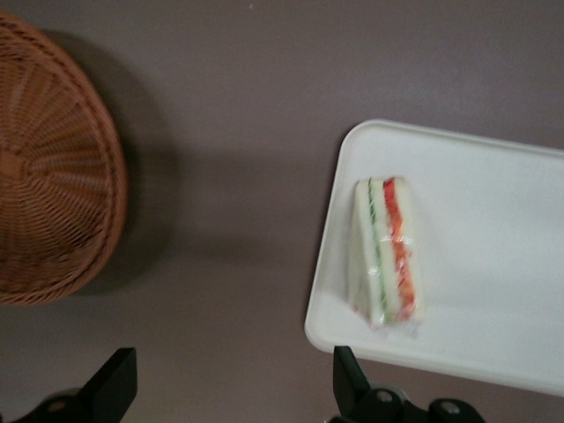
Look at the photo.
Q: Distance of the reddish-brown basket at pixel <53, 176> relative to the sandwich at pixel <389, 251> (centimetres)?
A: 35.9 centimetres
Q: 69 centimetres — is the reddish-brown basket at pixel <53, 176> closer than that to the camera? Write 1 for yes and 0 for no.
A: 1
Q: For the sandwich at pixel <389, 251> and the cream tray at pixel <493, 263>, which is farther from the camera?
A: the cream tray
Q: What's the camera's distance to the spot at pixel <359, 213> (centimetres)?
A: 34.5 centimetres
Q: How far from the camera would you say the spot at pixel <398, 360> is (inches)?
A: 16.1 inches
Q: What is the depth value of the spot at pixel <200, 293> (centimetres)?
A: 40.9 centimetres
